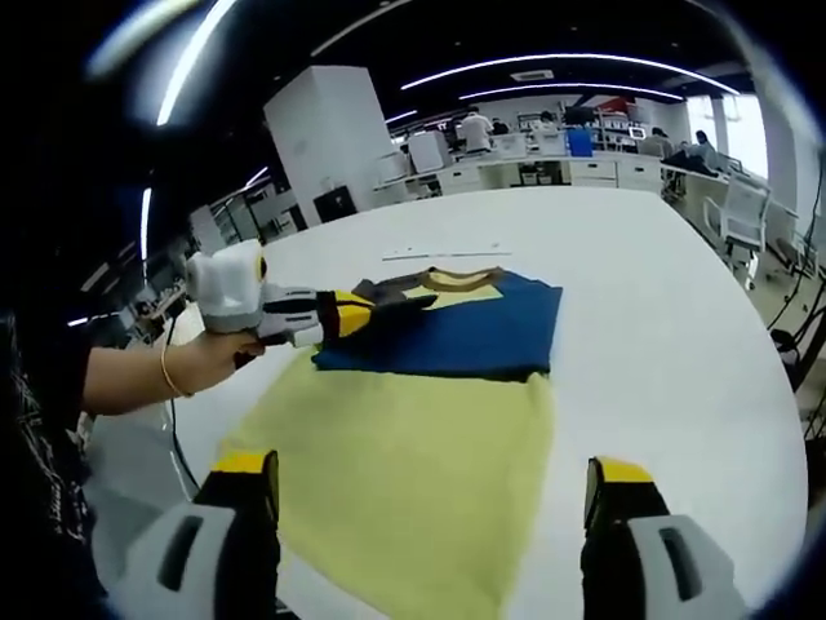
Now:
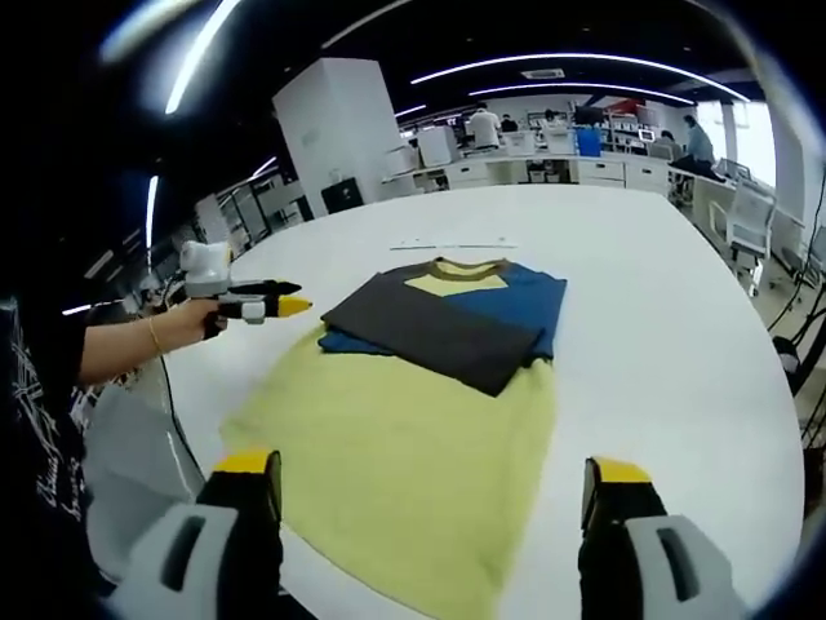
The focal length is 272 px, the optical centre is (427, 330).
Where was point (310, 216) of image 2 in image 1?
[303, 225]
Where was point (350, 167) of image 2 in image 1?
[342, 175]
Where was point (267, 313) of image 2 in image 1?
moved
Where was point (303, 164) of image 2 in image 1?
[295, 173]
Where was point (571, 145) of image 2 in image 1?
[562, 146]
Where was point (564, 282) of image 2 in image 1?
[560, 290]
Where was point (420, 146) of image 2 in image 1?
[411, 152]
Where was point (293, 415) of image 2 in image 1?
[288, 434]
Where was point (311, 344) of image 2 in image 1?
[305, 361]
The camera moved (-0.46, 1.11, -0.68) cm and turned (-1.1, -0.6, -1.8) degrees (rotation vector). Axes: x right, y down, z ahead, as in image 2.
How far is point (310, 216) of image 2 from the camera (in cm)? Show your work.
Same point in image 1: (303, 225)
Lens distortion: too large to triangulate
Depth by eye ~ 320.6 cm
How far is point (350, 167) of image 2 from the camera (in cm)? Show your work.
Same point in image 1: (342, 175)
Lens distortion: too large to triangulate
Depth by eye ~ 245.7 cm
